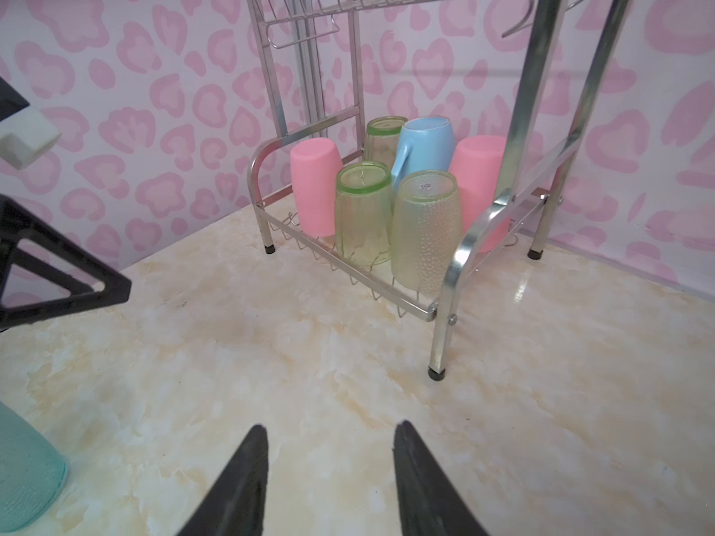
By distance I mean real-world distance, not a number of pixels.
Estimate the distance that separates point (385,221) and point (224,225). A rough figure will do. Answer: 36 centimeters
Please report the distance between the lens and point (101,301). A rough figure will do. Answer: 17 centimeters
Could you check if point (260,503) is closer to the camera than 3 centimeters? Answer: no
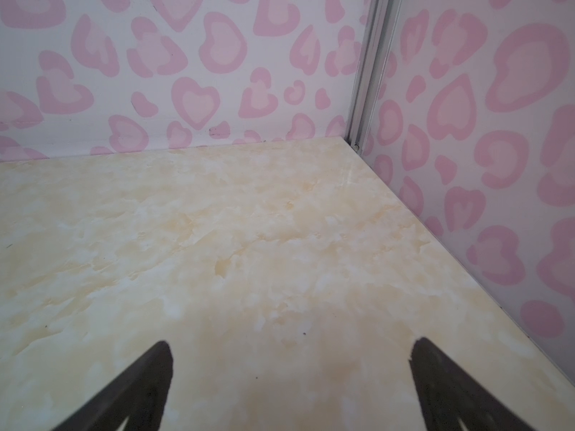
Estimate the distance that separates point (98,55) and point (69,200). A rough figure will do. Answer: 19 centimeters
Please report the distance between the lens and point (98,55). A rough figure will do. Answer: 33 centimeters
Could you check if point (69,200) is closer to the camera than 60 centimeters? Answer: yes
